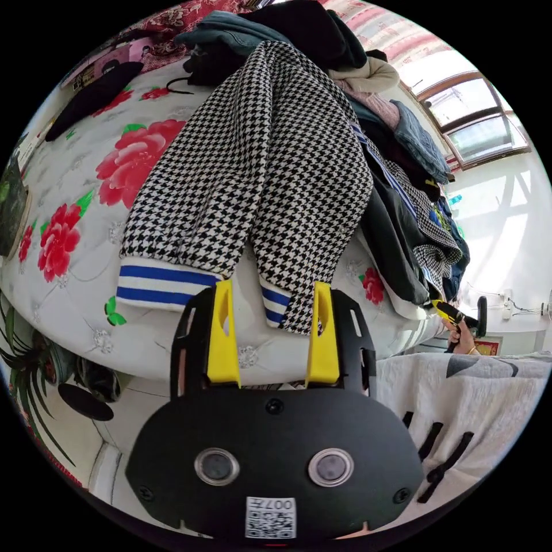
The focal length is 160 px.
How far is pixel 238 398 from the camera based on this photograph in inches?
1.86

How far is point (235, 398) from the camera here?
0.155 feet

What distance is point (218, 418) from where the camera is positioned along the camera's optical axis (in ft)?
0.133

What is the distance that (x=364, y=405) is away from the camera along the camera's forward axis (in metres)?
0.044

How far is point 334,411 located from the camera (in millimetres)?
43

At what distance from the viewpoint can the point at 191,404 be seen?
4.3cm

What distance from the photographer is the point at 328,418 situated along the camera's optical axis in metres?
0.041

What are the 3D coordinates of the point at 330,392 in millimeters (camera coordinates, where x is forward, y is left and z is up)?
(50, -20, -41)

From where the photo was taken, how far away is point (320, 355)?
7.0 centimetres

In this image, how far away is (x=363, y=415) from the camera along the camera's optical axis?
0.041 meters
